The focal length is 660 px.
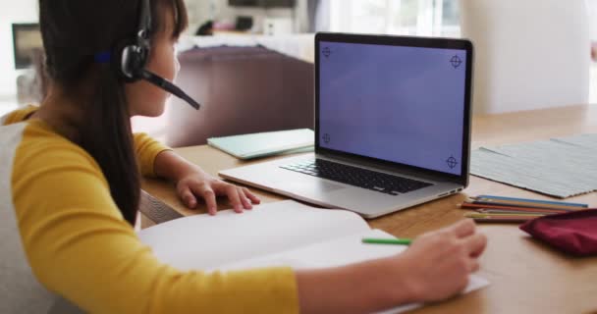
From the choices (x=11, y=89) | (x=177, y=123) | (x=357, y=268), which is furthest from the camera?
(x=11, y=89)

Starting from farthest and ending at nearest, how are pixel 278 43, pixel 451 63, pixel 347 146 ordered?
pixel 278 43 > pixel 347 146 > pixel 451 63

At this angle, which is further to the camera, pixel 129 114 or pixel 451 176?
pixel 451 176

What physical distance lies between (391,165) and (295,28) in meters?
5.42

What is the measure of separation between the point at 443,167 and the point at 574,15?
1.09 meters

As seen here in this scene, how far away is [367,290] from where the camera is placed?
0.63 m

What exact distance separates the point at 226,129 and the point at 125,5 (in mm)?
1774

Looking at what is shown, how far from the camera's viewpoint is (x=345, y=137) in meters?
1.18

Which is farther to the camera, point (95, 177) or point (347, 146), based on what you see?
point (347, 146)

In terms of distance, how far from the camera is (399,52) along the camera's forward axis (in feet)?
3.51

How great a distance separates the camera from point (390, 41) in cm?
108

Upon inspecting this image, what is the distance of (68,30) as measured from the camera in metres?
0.79

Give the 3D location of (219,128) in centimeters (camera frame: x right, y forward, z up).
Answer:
(-30, 255, 11)

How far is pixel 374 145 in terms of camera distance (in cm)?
113

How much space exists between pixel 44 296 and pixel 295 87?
1.98m

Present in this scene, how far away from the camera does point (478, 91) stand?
183cm

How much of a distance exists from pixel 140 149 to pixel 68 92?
37 cm

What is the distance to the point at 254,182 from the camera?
1.07 metres

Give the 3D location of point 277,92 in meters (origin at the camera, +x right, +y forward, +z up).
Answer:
(-0.08, 2.65, 0.26)

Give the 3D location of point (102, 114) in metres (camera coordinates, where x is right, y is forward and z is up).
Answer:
(-0.24, 0.81, 0.05)

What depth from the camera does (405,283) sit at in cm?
64

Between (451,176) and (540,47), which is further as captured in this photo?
(540,47)

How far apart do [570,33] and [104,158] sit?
1.51 m
